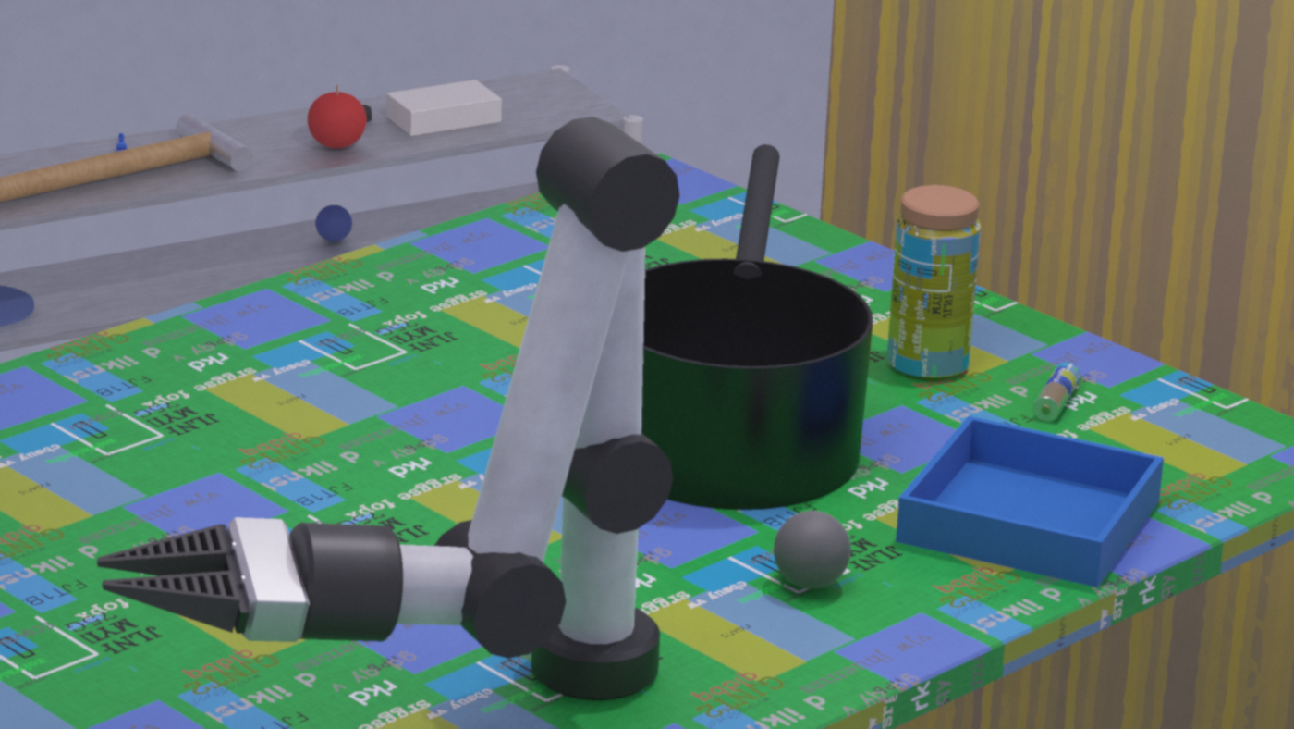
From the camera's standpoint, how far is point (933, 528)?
2848 mm

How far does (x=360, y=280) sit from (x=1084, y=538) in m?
0.729

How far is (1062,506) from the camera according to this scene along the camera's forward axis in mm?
2921

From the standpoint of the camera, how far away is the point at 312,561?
2456 mm

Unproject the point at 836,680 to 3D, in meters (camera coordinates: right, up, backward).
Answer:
(0.127, -0.212, -2.675)

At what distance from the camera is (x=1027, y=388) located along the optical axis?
10.217ft

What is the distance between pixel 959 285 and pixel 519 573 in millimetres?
702

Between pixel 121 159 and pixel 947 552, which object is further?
pixel 121 159

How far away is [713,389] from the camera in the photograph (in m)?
2.859

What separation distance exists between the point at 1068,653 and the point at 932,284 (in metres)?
0.684

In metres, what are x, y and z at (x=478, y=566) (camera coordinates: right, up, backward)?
(-0.106, -0.127, -2.499)

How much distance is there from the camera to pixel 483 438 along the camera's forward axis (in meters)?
2.993

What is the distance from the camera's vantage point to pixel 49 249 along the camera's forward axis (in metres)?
5.599

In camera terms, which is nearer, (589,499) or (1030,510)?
(589,499)

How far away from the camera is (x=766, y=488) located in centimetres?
289.5

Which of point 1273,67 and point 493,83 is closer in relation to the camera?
point 1273,67

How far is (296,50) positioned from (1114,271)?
3.067m
